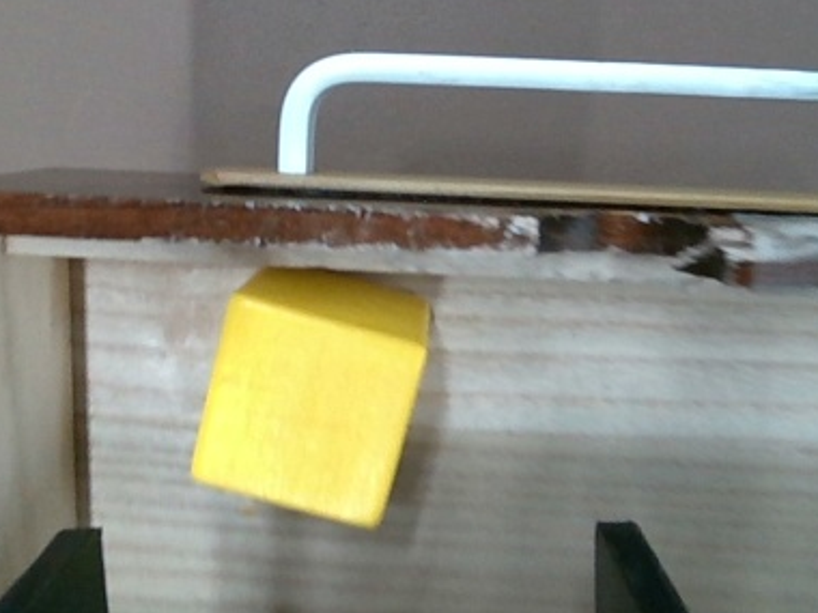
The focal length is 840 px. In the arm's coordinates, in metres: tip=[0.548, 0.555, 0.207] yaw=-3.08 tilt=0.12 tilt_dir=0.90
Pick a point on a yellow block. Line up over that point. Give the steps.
Yellow block: at (321, 347)
Spot straight below the gripper: (372, 452)
Gap right in the image ≈ -0.011 m
Gap up in the image ≈ 0.027 m
Image right, in the arm's axes = (cos(yaw), sin(yaw)) = (cos(-3.08), sin(-3.08)) = (-0.998, -0.062)
Image up, in the arm's axes = (-sin(yaw), cos(yaw)) = (0.062, -0.998)
Move = gap right * image right + gap up * image up = -0.011 * (-0.998, -0.062) + 0.027 * (0.062, -0.998) = (0.013, -0.026) m
Target = tip + move = (0.548, 0.555) + (0.013, -0.026) = (0.561, 0.529) m
Distance to move = sqrt(0.013^2 + (-0.026)^2) = 0.029 m
Lined up already (within 0.02 m)? 0.029 >= 0.02, so no
